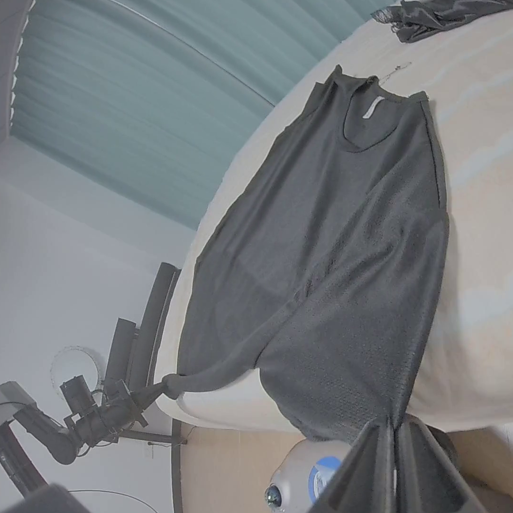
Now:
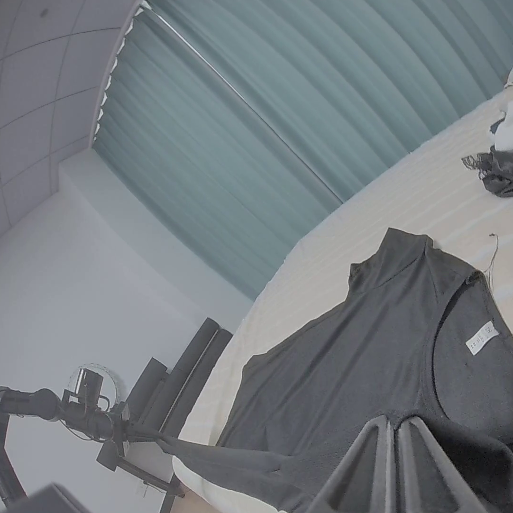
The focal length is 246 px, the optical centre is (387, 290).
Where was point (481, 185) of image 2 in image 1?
[395, 38]
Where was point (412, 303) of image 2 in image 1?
[322, 140]
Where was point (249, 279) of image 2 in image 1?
[194, 212]
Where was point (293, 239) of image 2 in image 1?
[231, 158]
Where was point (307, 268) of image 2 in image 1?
[242, 170]
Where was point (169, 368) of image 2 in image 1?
[138, 323]
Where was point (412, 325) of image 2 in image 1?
[321, 154]
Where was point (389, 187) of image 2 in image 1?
[318, 74]
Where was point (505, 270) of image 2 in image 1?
[404, 86]
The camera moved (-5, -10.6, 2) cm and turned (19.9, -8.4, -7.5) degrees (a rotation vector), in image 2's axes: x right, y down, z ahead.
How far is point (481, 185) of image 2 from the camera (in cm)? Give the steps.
Same point in image 1: (395, 38)
Lens distortion: too large to triangulate
Depth ≈ 42.4 cm
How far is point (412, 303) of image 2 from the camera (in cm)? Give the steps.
Same point in image 1: (322, 140)
Lens distortion: too large to triangulate
Depth ≈ 31.7 cm
